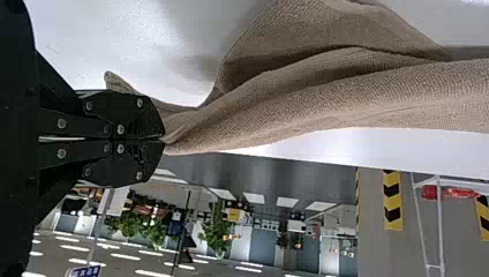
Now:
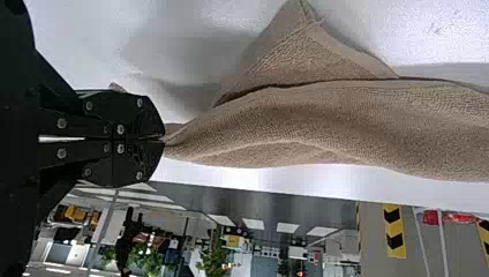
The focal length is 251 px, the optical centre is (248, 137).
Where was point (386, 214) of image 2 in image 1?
[386, 188]
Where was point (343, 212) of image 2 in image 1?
[342, 188]
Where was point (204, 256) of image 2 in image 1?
[206, 228]
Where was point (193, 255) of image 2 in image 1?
[195, 227]
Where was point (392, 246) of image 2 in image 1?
[390, 218]
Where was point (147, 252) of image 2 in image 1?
[151, 223]
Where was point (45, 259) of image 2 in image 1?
[54, 228]
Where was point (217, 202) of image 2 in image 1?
[218, 176]
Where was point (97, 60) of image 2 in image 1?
out of view
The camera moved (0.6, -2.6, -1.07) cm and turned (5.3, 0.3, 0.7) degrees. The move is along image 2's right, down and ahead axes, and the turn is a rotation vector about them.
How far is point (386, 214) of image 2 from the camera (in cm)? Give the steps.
In image 1: (386, 188)
Lens distortion: small
Without the rotation = (386, 188) rotated by (-5.3, -0.3, -0.7) degrees = (388, 211)
Disparity in y = 211 - 214 = -3 px, too small to triangulate
Estimated depth ≈ 197.8 cm
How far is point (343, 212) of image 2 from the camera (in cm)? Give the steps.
In image 1: (342, 188)
Lens distortion: small
Without the rotation = (342, 188) rotated by (-5.3, -0.3, -0.7) degrees = (343, 211)
Disparity in y = 211 - 212 = -1 px, too small to triangulate
Estimated depth ≈ 448.9 cm
